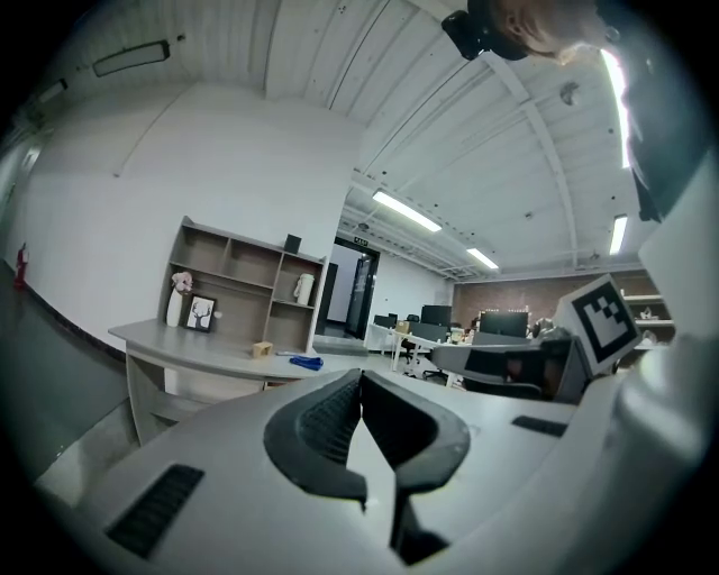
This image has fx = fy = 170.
The range from the camera to pixel (448, 315) is 7.9 feet.
In this image, the depth of pixel (319, 373) is roughly 2.3 feet.
Checking pixel (447, 290) against pixel (508, 258), the one with less depth is pixel (508, 258).
The depth of pixel (311, 201) is 3.7 feet.
As for pixel (349, 353) and pixel (263, 152), the farther away is pixel (349, 353).
